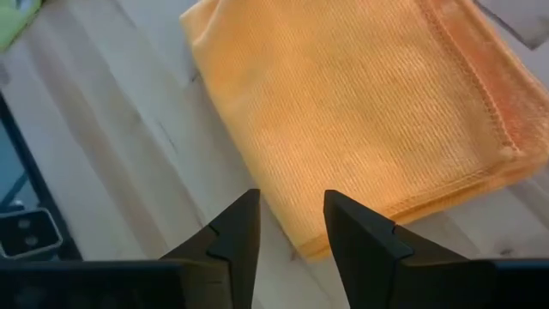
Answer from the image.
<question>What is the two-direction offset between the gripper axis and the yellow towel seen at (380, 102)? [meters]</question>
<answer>0.051 m to the right, then 0.027 m up.</answer>
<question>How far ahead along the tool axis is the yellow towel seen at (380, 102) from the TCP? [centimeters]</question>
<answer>6.4 cm.</answer>
